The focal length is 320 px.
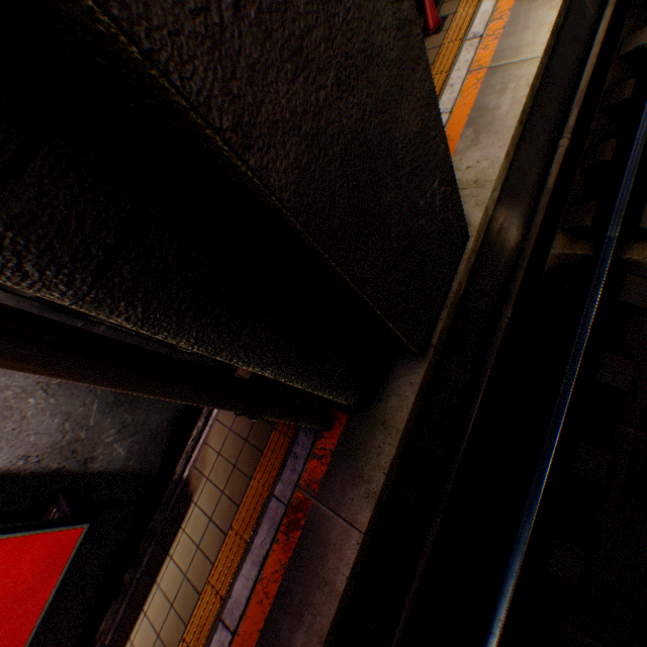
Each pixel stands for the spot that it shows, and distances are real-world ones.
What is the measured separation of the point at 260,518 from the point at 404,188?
3.77m

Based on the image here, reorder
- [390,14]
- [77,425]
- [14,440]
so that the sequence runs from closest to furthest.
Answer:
[390,14] < [14,440] < [77,425]

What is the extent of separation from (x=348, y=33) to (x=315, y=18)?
0.77 ft

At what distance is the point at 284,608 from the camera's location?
10.8ft

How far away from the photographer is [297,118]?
4.55ft

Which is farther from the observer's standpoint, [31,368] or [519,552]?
[519,552]

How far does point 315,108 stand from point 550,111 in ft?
16.7

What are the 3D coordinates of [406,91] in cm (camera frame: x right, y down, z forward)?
(51, -143, 199)

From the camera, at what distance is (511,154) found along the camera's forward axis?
4113 mm

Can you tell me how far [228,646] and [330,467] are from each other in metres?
2.12

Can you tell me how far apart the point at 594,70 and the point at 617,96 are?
3.58ft

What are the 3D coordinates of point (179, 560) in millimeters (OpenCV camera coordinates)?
(-1823, 3000, 4094)

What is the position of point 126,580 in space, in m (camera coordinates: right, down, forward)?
(-2.58, 3.38, 4.25)

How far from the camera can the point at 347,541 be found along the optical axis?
3.22m

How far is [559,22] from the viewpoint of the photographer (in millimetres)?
4465

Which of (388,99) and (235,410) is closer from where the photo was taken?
(388,99)

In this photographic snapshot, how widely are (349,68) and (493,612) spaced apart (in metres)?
4.60

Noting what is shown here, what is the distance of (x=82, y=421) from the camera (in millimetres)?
3504

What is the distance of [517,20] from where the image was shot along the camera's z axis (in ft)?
14.8

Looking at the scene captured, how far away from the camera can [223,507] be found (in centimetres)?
405

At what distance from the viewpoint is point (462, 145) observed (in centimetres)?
423

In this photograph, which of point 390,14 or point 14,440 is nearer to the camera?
point 390,14

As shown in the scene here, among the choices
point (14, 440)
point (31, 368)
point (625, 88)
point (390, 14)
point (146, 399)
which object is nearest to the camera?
point (31, 368)
